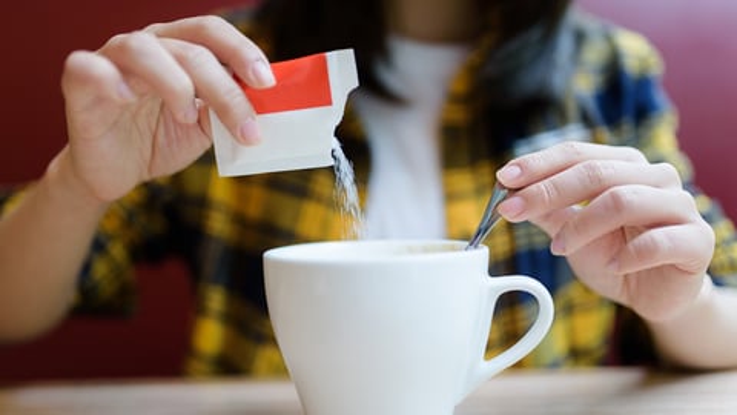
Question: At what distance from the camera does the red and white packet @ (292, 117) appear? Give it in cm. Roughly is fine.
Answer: 50 centimeters

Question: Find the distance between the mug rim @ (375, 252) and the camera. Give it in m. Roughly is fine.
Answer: 0.52 meters

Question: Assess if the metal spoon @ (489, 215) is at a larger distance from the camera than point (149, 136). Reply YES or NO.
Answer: NO

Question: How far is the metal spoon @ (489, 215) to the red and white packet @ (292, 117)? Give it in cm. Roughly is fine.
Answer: 9 centimeters

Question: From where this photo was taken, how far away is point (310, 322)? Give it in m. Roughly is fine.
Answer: 0.47 meters

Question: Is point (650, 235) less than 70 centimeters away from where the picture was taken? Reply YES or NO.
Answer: YES

